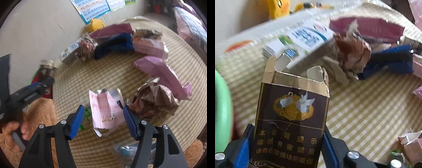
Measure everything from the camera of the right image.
Input: How much further away from here is point [223, 56] than point [269, 122]?
Output: 12.5 centimetres
Input: So how far away from us is the dark brown cigarette pack located at [290, 123] in this picture?
Output: 9.6 centimetres
Input: Please tell me whether point [221, 90] or point [403, 128] is farther from the camera.
Output: point [403, 128]
Input: How far off is point [242, 55] from whoever took this picture?
Output: 22.6 centimetres
Input: Camera-to-point [250, 143] range?
Output: 9.0 centimetres
